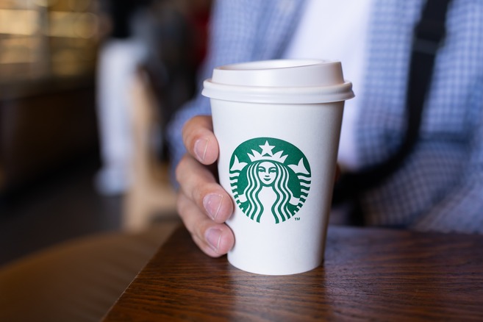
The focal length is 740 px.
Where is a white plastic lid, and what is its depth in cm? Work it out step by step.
Position in the image: (279, 81)
Edges: (203, 83), (350, 83)
Size in the image = 350 - 203 = 147 px
Real size ≈ 8.8 cm
Distance from the camera = focal length × real size / size in the image = 740 × 8.8 / 147 = 44.3 cm
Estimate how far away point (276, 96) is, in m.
0.43
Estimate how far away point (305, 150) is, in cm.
45.0
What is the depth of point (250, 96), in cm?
43.5
